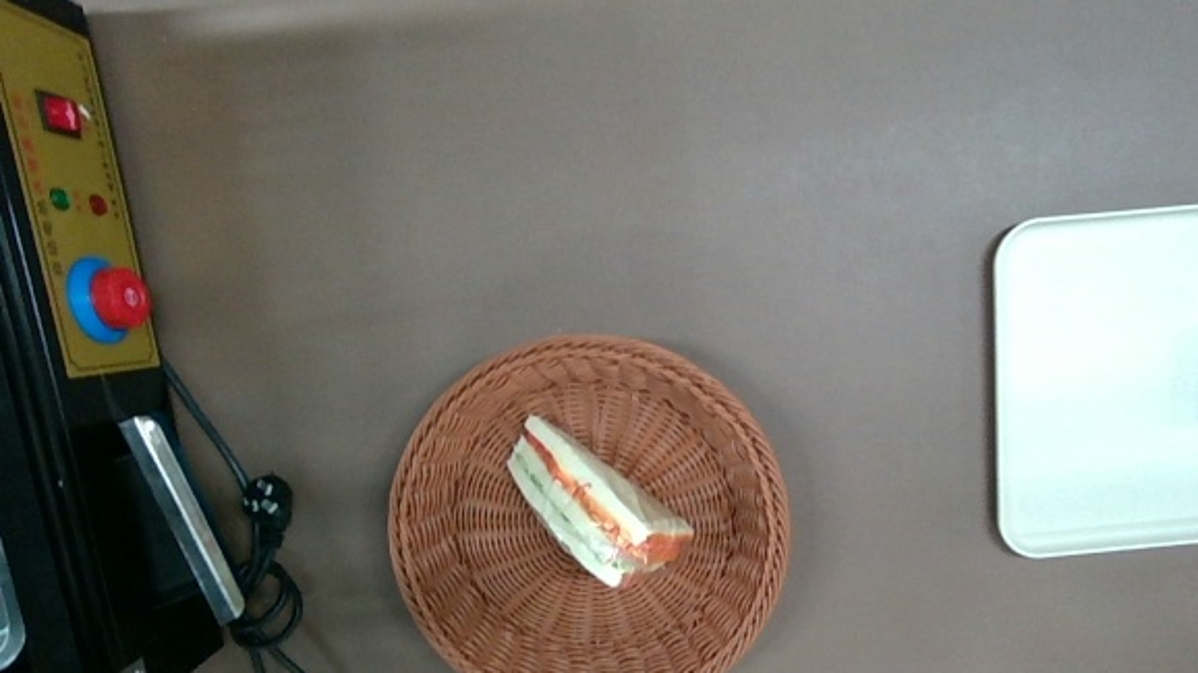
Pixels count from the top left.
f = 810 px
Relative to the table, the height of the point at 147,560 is 7.7 cm.
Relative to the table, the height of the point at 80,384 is 10.1 cm.
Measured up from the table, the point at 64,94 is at 5.3 cm.
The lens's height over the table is 61.8 cm.
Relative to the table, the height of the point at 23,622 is 14.3 cm.
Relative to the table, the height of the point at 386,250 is 0.0 cm.
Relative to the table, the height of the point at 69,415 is 11.5 cm.
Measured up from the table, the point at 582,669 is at 2.7 cm.
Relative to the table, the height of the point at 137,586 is 9.0 cm.
